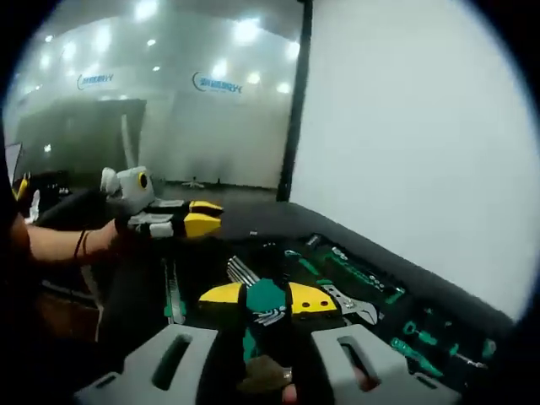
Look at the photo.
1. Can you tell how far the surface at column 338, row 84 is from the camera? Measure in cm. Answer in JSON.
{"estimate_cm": 63}
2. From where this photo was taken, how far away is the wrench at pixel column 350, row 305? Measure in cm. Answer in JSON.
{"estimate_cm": 18}
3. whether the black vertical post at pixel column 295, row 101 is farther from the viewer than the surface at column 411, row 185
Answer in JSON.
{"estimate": true}
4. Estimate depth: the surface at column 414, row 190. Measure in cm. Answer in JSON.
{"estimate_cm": 39}
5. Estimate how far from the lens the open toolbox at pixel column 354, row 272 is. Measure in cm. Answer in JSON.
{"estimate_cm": 27}
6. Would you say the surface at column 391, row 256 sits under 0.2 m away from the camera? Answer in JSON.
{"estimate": false}
